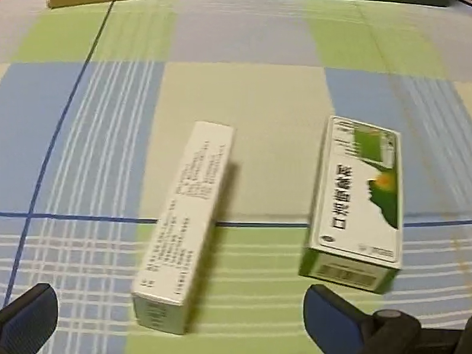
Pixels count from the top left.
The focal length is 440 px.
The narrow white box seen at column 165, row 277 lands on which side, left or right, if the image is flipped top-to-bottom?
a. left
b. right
a. left
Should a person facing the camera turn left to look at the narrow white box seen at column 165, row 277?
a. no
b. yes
a. no
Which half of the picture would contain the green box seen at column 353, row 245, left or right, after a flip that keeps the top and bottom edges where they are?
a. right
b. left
b. left
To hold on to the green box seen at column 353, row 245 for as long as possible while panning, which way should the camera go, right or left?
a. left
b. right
b. right
